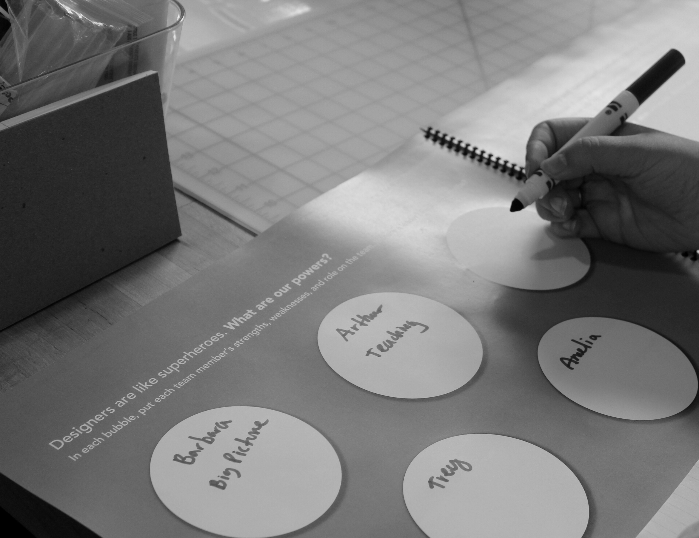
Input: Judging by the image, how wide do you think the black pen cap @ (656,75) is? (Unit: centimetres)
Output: 1.2 centimetres
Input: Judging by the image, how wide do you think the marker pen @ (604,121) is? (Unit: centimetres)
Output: 1.3 centimetres
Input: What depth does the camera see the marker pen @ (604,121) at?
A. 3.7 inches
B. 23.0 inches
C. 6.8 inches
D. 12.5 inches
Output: B. 23.0 inches
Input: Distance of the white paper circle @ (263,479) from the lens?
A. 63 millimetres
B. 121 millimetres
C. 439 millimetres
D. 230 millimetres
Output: C. 439 millimetres
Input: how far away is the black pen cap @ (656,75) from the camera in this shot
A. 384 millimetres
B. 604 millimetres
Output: B. 604 millimetres
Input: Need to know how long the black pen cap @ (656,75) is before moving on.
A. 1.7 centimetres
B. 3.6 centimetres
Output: B. 3.6 centimetres
